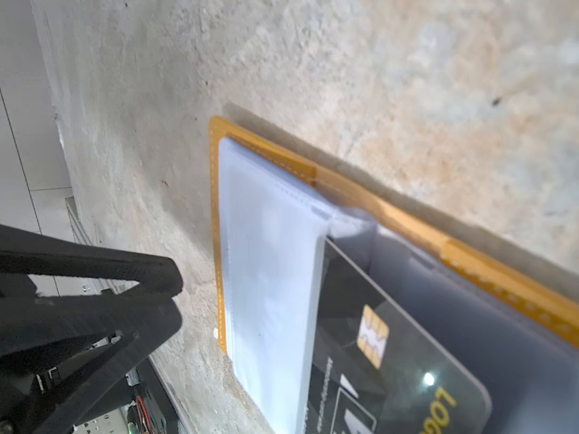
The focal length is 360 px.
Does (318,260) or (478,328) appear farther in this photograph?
(318,260)

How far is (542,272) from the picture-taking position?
58 millimetres

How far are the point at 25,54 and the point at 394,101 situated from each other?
23.41 inches

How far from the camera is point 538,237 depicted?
58mm

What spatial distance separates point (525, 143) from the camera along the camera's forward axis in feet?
0.193

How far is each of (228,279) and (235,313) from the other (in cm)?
1.4

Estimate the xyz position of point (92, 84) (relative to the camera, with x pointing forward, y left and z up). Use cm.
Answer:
(32.2, 14.7, 9.1)

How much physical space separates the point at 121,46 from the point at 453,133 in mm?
223

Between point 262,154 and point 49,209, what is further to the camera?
point 49,209

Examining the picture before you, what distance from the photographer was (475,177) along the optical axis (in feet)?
0.221

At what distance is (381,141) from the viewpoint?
0.283ft

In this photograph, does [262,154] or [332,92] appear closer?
[332,92]

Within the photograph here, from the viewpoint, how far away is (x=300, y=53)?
0.351 feet

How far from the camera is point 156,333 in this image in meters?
0.153

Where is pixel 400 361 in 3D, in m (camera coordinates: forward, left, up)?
(0.071, -0.024, -0.029)

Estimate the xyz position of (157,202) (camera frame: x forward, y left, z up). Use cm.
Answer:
(24.7, 8.0, 0.6)

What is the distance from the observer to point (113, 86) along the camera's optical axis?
0.275 metres

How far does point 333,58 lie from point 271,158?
37mm

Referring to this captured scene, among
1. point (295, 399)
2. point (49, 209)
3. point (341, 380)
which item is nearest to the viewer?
point (341, 380)

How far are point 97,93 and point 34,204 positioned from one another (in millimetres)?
373

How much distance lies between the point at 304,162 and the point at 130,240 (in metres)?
0.262

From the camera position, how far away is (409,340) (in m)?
0.069

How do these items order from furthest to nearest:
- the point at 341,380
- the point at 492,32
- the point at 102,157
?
1. the point at 102,157
2. the point at 341,380
3. the point at 492,32
